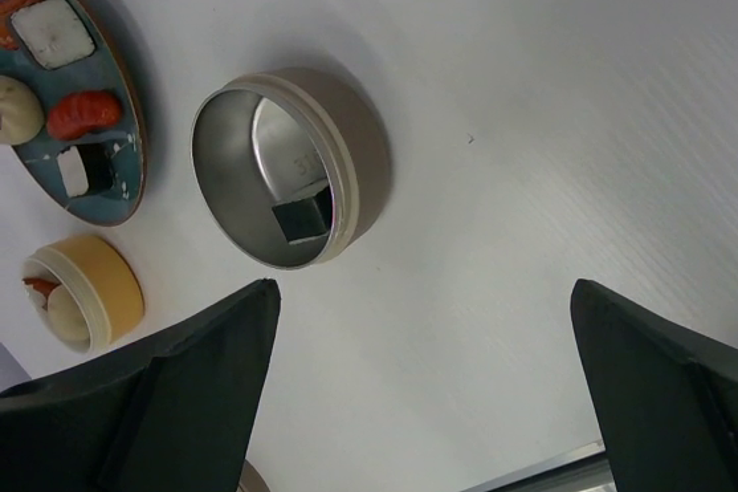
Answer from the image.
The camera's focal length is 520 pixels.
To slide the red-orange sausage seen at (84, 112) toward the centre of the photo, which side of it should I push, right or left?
left

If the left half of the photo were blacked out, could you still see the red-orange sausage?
no

